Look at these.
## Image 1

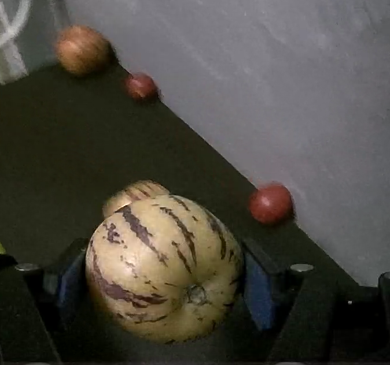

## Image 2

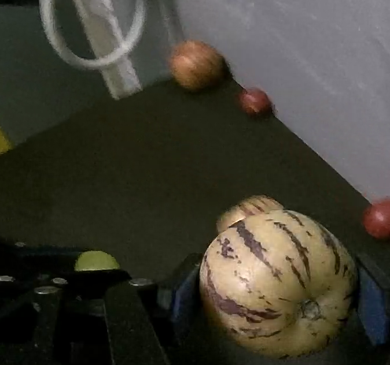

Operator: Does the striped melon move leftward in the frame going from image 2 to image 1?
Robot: yes
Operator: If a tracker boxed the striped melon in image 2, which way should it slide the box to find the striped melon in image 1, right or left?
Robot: left
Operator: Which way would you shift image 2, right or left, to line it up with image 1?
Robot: left
